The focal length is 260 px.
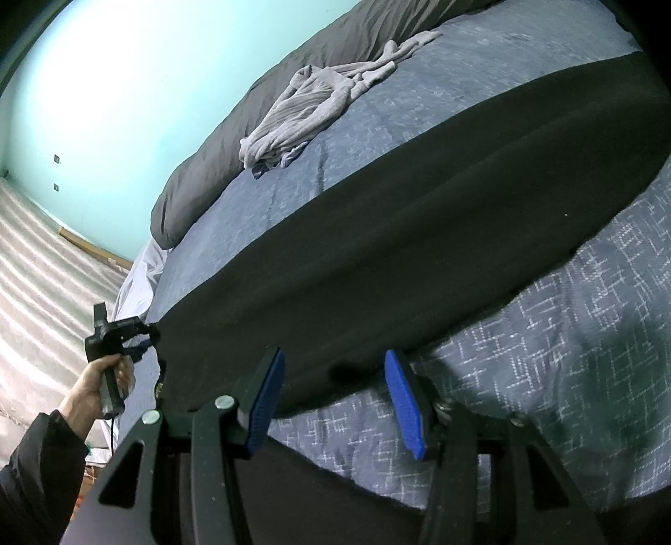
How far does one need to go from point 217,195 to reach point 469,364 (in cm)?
94.0

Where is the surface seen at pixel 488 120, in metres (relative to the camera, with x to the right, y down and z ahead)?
(0.117, -0.128, 0.140)

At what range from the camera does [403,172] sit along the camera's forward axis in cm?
18.3

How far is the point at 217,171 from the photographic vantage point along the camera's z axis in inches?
29.26

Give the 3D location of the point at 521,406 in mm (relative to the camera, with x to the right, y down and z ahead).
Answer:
(86, 55, 86)

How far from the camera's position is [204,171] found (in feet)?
2.496

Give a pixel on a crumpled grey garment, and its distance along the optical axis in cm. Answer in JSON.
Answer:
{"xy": [302, 113], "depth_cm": 44.3}

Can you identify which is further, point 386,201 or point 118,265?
point 118,265

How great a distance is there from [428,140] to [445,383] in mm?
180

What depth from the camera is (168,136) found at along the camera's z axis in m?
0.895

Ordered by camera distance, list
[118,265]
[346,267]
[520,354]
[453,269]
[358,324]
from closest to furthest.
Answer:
[520,354] → [453,269] → [358,324] → [346,267] → [118,265]

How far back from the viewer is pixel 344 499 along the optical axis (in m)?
0.114

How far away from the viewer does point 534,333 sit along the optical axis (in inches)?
3.78

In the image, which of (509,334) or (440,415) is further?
(509,334)

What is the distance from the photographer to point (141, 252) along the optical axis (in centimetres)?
132.3

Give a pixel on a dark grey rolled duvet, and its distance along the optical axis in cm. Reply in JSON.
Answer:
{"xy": [210, 168], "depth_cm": 74.4}

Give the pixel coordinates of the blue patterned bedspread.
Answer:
(566,336)

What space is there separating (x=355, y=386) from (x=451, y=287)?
84mm

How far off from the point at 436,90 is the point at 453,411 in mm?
351

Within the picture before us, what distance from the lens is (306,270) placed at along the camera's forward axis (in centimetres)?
20.4
